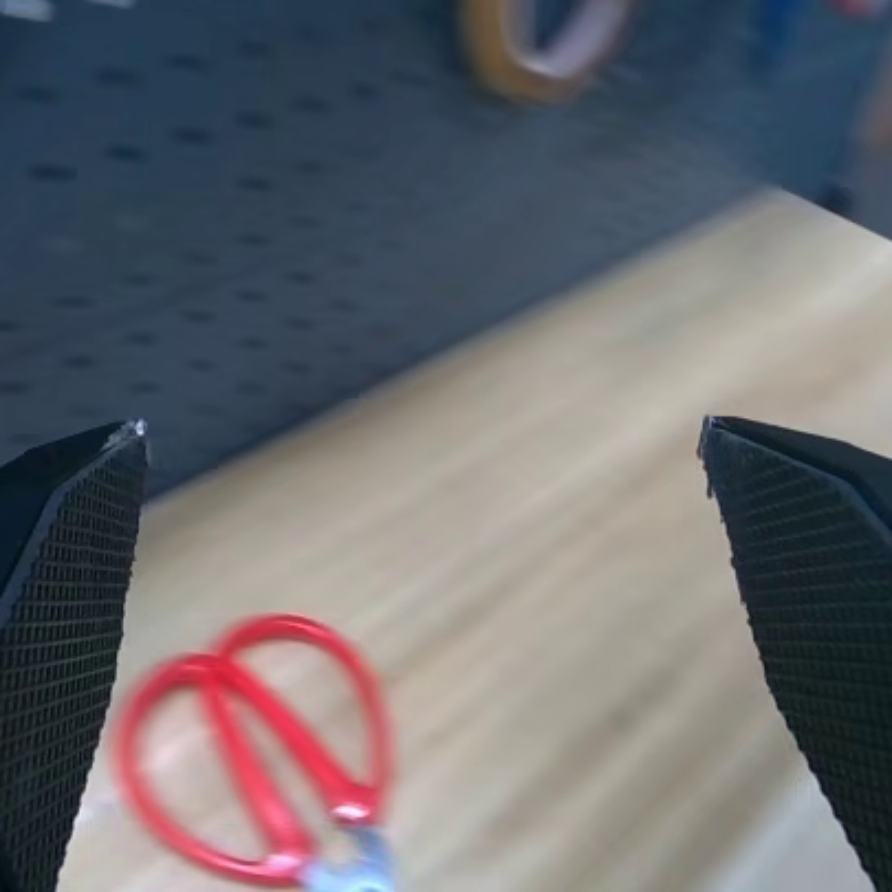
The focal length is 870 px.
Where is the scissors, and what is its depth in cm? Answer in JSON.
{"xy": [219, 677], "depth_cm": 30.5}
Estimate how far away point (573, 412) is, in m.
0.429
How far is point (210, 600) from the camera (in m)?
0.329
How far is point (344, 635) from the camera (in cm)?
32.6
